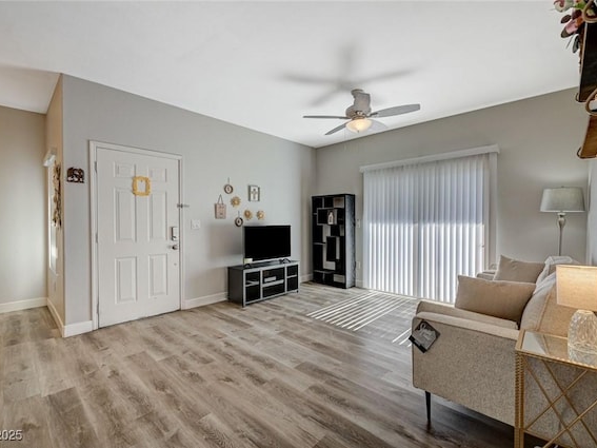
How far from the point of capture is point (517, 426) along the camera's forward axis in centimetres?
140

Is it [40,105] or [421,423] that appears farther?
[40,105]

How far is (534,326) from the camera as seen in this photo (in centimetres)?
160

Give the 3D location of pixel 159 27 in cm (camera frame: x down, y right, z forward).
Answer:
(-158, -112, 230)

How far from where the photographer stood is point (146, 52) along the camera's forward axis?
8.66ft

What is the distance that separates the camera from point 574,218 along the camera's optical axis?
3299 mm

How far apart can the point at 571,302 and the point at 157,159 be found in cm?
420

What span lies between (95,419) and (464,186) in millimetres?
4685

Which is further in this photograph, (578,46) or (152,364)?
(152,364)

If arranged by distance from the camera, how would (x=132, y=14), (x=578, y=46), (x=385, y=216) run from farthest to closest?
(x=385, y=216) > (x=132, y=14) > (x=578, y=46)

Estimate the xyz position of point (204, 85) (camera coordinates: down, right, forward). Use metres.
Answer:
(-1.61, -1.09, 3.31)

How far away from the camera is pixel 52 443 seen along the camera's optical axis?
1658 millimetres

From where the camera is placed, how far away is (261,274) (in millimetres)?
4496

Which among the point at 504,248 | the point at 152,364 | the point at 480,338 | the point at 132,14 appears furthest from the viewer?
the point at 504,248

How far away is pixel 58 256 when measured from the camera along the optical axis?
3394mm

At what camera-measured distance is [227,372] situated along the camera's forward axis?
7.83 feet

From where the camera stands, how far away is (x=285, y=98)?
11.8ft

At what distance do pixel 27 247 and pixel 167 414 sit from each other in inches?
155

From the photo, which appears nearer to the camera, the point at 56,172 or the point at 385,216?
the point at 56,172

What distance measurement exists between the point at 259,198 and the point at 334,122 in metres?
1.79

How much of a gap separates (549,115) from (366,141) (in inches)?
99.9

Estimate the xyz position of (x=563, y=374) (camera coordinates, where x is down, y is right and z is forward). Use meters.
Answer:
(0.73, 1.29, 1.37)

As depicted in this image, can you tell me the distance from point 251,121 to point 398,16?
2.81 meters
